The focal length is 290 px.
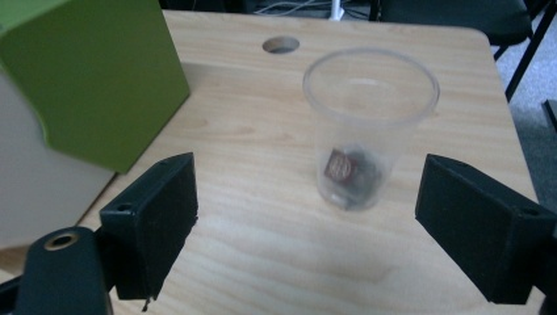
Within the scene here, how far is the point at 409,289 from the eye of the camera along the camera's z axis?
16.9 cm

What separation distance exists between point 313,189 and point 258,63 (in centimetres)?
19.8

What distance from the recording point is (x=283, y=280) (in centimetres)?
17.8

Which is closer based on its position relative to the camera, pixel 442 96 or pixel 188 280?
pixel 188 280

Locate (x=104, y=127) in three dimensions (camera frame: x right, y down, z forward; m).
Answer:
(-0.132, -0.022, 0.217)

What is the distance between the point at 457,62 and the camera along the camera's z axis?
1.049ft

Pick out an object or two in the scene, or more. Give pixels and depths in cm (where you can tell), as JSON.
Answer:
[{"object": "clear plastic cup", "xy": [368, 125]}, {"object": "green lid", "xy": [99, 78], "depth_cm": 20.4}]

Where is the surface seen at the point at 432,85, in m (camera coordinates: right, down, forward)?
(0.083, -0.038, 0.152)

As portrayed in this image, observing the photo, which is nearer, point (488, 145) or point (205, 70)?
point (488, 145)

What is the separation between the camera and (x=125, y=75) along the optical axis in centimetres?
22.6

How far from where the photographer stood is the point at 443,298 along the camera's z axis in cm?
16.5

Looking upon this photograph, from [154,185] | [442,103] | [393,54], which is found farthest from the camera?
[442,103]

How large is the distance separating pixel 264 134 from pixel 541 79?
1.50m

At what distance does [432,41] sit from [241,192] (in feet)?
1.01

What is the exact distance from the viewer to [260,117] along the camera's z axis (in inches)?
11.14

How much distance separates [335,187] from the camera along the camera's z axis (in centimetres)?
19.0

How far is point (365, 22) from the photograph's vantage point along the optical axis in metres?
0.40

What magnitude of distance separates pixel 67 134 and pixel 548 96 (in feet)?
5.11
